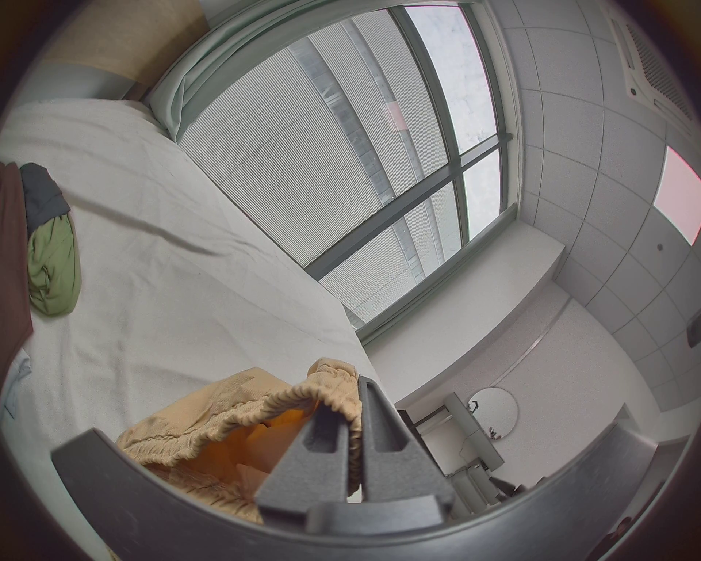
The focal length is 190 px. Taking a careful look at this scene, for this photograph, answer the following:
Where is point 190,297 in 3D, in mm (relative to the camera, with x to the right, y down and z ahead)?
(-342, 35, 333)

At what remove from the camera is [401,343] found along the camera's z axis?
1.96 meters

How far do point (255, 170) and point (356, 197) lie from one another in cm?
71.7

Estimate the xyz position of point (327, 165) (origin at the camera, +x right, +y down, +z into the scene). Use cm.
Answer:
(-13.8, -73.8, 109.6)

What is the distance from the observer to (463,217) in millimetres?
1846

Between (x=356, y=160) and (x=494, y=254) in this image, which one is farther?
(x=494, y=254)

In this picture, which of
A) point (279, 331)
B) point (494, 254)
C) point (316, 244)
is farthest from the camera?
point (494, 254)

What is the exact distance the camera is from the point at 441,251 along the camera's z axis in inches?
78.79

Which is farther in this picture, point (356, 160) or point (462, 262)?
point (462, 262)

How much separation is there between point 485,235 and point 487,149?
3.288 feet

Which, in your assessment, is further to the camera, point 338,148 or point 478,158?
point 478,158

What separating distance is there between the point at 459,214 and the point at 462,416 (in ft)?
7.25

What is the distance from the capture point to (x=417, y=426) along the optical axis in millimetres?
1928

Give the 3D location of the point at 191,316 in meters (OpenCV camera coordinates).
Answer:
(-0.316, 0.071, 0.309)

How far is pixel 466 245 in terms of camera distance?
2018 millimetres

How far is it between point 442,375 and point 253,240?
208.2cm

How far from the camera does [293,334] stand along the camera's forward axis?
2.092 feet

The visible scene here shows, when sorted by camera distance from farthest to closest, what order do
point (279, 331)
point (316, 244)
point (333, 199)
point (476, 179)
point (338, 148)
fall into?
point (476, 179) > point (316, 244) > point (333, 199) > point (338, 148) > point (279, 331)

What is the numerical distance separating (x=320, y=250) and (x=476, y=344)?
1.78 metres

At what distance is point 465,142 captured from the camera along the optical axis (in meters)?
1.36

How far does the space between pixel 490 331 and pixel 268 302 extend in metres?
2.06

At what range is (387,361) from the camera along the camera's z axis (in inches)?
75.91

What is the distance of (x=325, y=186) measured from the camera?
1179 millimetres
